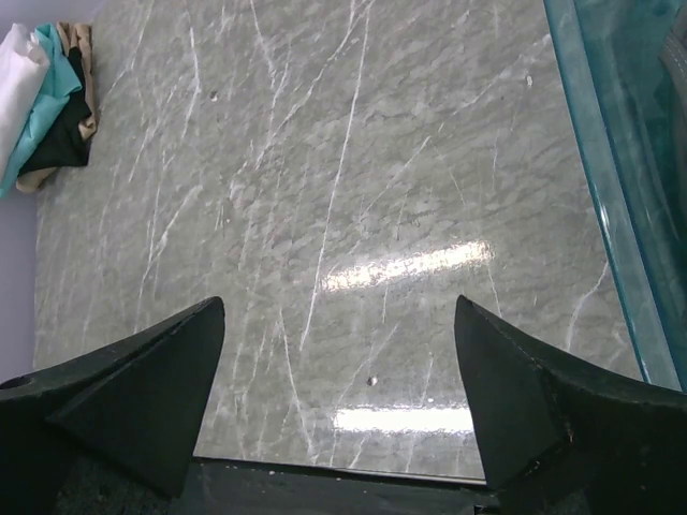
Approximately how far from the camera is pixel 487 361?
11.1 centimetres

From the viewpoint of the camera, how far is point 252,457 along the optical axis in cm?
42.2

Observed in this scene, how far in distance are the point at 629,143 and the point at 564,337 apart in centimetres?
13.3

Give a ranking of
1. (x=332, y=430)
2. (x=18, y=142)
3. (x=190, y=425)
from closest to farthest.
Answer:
1. (x=190, y=425)
2. (x=332, y=430)
3. (x=18, y=142)

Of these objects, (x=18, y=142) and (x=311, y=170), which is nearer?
(x=311, y=170)

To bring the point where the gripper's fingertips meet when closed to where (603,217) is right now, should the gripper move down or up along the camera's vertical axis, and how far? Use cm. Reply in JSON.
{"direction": "up", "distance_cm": 3.7}

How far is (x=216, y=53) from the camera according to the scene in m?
0.520

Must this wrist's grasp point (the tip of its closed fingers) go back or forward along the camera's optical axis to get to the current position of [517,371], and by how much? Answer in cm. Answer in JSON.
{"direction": "back", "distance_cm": 5.8}

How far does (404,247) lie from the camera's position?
1.154 ft

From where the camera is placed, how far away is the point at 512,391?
9.4cm

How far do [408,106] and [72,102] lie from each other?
58.3 centimetres

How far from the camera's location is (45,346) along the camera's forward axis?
0.700 m

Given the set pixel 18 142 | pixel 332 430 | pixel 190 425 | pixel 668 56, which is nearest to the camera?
pixel 190 425

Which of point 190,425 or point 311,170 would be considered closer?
point 190,425

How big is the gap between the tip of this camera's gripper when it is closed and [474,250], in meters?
0.197

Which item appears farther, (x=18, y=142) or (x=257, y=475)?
(x=18, y=142)

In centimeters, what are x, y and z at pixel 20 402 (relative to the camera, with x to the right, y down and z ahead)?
(-4.8, 2.1, 6.0)

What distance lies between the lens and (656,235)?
0.257 meters

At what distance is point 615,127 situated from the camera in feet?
0.901

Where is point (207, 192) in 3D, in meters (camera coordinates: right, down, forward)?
(-0.173, -0.075, 0.501)

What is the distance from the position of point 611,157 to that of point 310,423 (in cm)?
31.9

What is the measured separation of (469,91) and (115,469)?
1.099 ft

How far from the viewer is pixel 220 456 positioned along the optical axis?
0.447 metres

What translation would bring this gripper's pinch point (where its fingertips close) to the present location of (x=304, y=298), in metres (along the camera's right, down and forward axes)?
(-0.041, 0.023, 0.255)

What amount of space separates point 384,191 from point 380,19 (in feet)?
0.537

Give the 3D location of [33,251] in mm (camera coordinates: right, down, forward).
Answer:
(-602, -7, 787)
